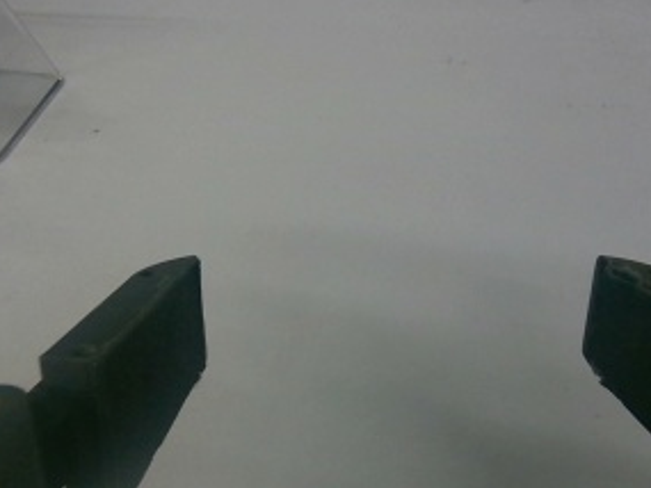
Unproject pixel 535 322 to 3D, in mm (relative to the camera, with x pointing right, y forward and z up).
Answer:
(63, 145, -24)

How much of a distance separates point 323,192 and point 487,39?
10.5cm

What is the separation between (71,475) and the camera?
0.067 metres

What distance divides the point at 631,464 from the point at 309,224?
0.119 m

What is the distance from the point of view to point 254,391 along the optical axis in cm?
14.9

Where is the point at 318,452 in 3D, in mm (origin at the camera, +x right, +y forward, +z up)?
(-2, 137, -58)

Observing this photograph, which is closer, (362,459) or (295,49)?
(362,459)

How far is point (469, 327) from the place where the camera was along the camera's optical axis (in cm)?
14.8

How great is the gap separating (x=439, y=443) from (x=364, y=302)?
48 millimetres

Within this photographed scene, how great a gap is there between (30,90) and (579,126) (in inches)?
9.93

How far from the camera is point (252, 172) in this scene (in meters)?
0.197

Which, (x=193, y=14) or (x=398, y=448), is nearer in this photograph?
(x=398, y=448)

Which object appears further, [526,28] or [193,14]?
[193,14]

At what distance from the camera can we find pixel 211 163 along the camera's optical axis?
0.204m

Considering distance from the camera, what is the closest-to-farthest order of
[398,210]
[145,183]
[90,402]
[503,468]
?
[90,402]
[503,468]
[398,210]
[145,183]

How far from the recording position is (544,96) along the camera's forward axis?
192mm

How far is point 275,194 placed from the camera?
18.9cm

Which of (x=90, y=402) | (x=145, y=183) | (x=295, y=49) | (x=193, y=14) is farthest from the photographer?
(x=193, y=14)

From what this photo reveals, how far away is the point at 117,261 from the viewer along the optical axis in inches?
7.28

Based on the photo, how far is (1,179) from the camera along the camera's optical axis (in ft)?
0.723

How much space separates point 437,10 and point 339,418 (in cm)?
19.0

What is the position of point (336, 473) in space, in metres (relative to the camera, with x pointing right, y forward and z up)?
(0.003, 0.133, -0.062)

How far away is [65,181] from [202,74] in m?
0.078
